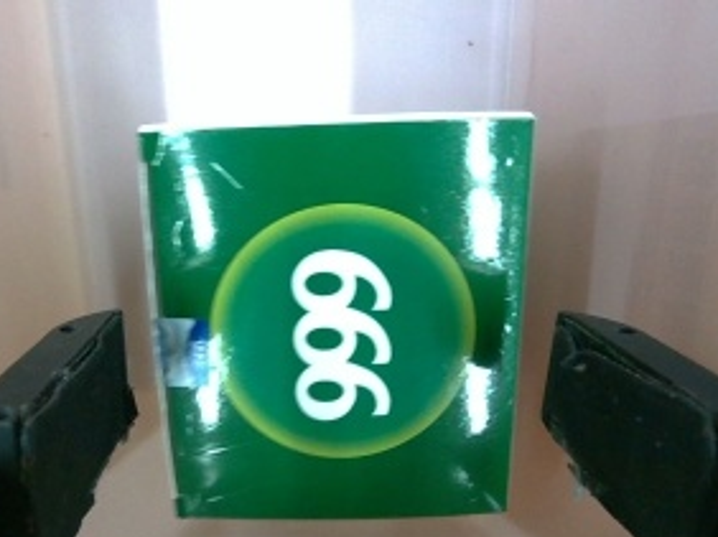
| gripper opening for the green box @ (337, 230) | 7 centimetres. |
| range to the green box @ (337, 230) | 11 centimetres. |
